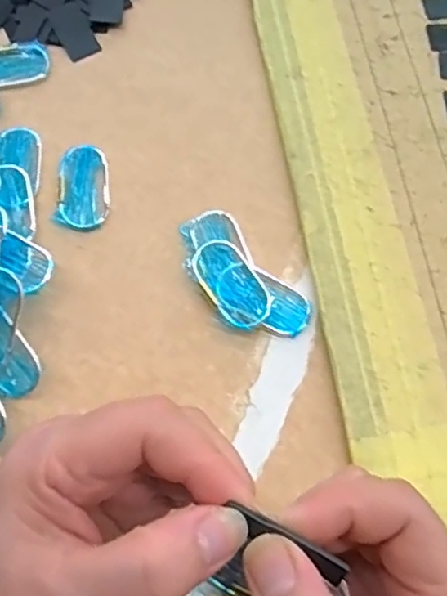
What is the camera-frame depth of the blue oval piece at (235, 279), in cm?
35.8
